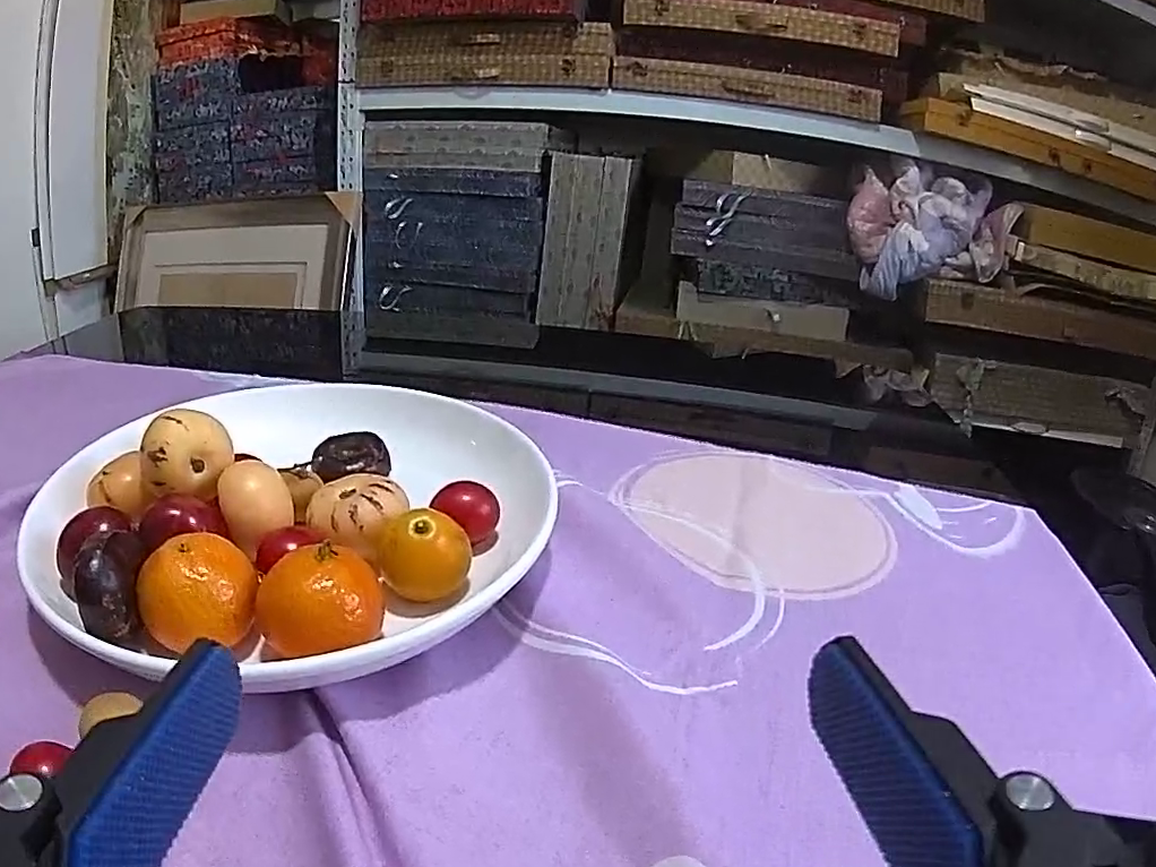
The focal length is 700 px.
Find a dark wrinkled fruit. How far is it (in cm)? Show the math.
Location: (342, 455)
Opposite edges: (312, 459), (387, 452)
Size in pixels = √((387 − 312)² + (459 − 452)²) = 75 px
True size ≈ 4.0 cm
Distance from the camera = focal length × true size / size in pixels = 700 × 4.0 / 75 = 37.3 cm
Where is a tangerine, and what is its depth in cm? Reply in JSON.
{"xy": [322, 593], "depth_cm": 22.7}
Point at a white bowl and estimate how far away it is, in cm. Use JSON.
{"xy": [436, 439], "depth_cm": 39.2}
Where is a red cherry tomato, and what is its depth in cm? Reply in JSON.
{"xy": [40, 756], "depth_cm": 16.5}
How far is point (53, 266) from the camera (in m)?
1.335
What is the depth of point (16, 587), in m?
0.270
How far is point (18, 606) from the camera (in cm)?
25.9
